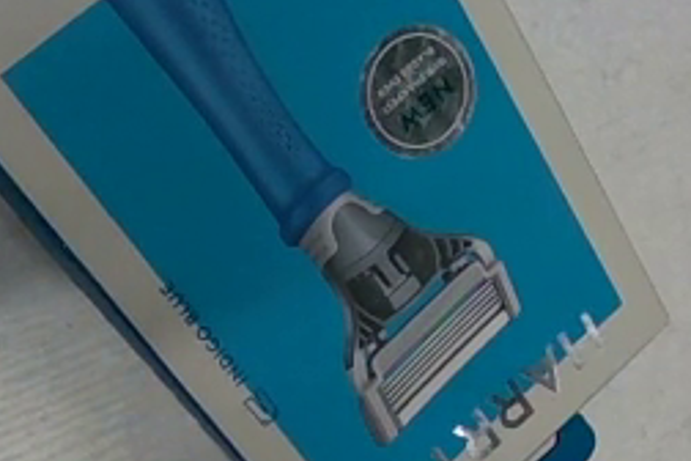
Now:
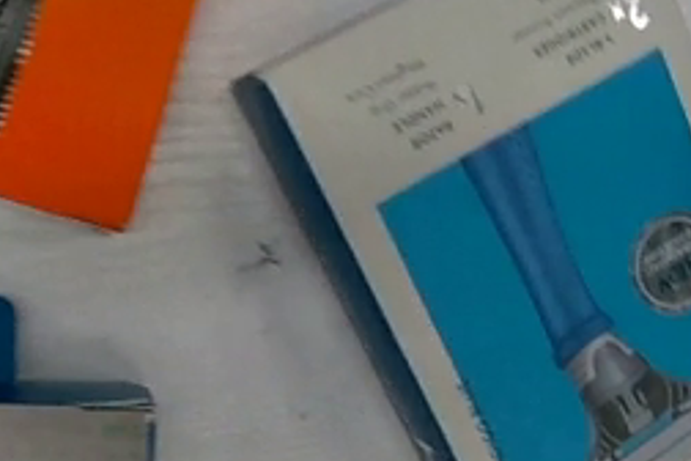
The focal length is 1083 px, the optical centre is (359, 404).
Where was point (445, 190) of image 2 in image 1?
[93, 42]
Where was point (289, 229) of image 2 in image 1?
out of view
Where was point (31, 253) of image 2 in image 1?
out of view
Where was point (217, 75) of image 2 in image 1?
out of view
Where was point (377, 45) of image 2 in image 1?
out of view
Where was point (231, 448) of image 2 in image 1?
out of view
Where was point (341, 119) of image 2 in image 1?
out of view
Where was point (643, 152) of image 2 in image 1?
out of view
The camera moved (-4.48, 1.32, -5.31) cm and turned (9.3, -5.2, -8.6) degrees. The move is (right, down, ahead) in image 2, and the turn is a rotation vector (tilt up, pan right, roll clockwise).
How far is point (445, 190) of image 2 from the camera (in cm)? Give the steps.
Match in image 1: (93, 42)
Lens distortion: small
With the camera's turn undone = (93, 42) rotated by (-9.3, 5.2, 8.6) degrees = (245, 206)
Parallax in x = 245 - 445 = -200 px
Pixels from centre = 245 - 359 = -114 px
Depth = (focal length * move right - pixels from centre * move ahead) / parallax = (1083 * (-4.48) - (-114) * (-5.31)) / (-200) = (-4851.84 - 605.34) / (-200) = -5457.18 / (-200) = 27.3 cm
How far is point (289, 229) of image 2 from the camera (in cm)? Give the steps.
Match in image 1: out of view, so can't triangulate
Depth by eye ≈ 29.6 cm
